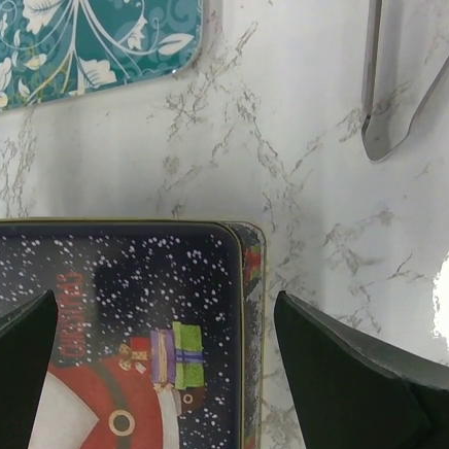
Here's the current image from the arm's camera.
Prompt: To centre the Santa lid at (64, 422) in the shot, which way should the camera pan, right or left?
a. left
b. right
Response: a.

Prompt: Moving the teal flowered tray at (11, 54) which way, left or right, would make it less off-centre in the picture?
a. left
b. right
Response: b.

